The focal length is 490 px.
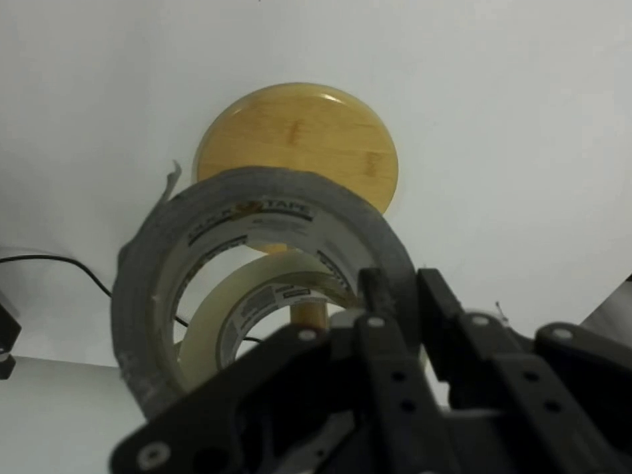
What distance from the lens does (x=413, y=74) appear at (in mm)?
352

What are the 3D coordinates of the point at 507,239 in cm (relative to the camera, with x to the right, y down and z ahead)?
(17.9, 0.3, 46.3)

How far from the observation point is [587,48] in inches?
13.77

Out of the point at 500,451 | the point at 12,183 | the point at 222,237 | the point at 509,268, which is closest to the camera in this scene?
the point at 500,451

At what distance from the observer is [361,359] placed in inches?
4.27

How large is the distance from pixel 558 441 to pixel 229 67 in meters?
0.314

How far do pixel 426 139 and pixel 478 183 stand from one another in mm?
67

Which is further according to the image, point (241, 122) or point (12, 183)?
point (12, 183)

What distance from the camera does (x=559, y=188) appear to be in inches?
16.87

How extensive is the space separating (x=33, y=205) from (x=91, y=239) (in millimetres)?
52

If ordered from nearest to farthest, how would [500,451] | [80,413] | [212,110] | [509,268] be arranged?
1. [500,451]
2. [212,110]
3. [509,268]
4. [80,413]

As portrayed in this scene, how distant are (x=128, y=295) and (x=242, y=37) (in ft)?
0.744

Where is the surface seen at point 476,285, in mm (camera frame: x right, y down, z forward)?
(163, 49, 501)

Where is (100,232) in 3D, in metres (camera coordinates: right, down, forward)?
(-0.185, -0.004, 0.418)

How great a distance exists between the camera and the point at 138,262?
6.26 inches

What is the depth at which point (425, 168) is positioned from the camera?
405mm

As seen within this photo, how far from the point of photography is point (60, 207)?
0.399 m

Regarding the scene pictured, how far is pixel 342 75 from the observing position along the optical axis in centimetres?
34.8

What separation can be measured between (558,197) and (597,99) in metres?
0.091

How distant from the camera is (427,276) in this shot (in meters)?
0.158

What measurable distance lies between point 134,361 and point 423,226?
0.336 metres

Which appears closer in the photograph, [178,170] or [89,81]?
[89,81]

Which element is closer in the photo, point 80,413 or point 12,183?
point 12,183
